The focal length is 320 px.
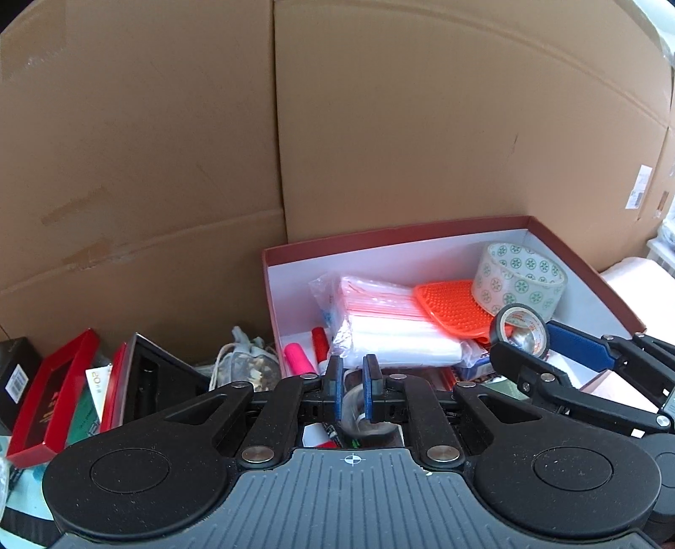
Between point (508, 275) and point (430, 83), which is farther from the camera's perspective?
point (508, 275)

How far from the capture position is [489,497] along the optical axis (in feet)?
0.14

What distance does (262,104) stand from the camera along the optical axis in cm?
17.3

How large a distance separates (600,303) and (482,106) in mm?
205

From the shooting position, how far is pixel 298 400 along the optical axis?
84mm

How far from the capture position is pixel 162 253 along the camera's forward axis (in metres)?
0.21

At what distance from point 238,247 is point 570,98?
0.36m

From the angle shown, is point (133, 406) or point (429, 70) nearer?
point (133, 406)

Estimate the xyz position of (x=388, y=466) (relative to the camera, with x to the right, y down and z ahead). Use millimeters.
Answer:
(8, 36, 56)

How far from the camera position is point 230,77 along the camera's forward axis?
153mm

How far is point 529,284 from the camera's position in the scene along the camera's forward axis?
233 mm

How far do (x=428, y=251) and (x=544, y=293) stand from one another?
11.4cm

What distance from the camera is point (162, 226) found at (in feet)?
0.66

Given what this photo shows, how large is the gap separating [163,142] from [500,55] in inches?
10.39

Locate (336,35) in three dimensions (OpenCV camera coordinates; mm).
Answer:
(-8, -160, 154)

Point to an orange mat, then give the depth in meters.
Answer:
[452, 302], 0.269 meters

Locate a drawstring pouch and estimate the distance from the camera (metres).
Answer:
(249, 365), 0.230 metres

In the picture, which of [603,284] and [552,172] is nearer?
[603,284]

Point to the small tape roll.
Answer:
(357, 412)

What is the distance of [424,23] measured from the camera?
0.16 m
